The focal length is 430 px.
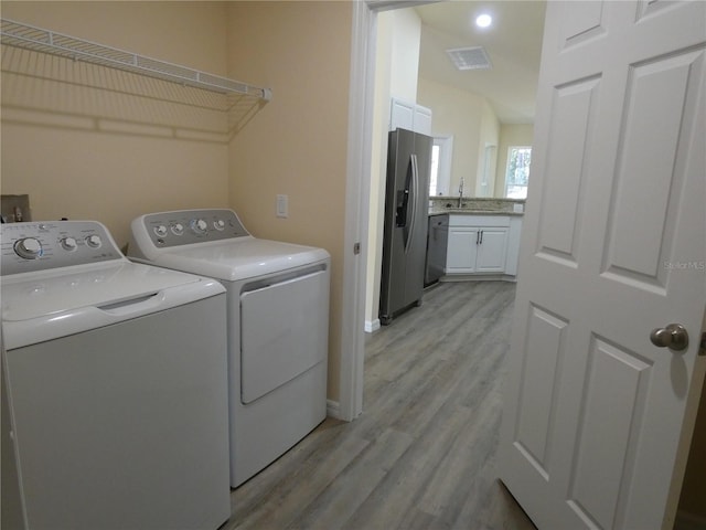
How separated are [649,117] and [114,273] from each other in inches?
68.5

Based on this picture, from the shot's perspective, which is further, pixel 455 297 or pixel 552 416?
pixel 455 297

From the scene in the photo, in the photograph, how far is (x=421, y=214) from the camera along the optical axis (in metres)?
4.07

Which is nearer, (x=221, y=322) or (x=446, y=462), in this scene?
(x=221, y=322)

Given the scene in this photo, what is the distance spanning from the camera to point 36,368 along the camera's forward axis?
39.9 inches

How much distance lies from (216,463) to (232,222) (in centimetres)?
124

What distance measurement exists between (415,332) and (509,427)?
73.6 inches

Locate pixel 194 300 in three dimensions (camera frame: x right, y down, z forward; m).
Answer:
(-0.51, 0.11, 1.39)

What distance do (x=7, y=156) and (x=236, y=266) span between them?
3.07 ft

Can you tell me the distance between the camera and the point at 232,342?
1.63 meters

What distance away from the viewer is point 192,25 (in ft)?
7.14

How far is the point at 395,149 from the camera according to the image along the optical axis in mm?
3537

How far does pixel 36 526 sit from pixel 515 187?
1058 cm

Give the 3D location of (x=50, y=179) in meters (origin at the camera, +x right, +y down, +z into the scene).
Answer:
(-1.21, -0.34, 1.73)

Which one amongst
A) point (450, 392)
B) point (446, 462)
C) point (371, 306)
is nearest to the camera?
point (446, 462)

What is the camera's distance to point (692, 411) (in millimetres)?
1047

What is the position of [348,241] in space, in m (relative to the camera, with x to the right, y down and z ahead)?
(-0.02, -0.12, 2.12)

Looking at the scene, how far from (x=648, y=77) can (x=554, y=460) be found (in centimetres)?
122

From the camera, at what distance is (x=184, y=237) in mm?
2057

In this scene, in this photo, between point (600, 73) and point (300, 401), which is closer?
point (600, 73)

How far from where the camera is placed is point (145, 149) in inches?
81.4

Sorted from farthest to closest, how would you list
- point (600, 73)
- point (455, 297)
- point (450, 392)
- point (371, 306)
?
point (455, 297)
point (371, 306)
point (450, 392)
point (600, 73)

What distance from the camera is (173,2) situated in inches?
81.9
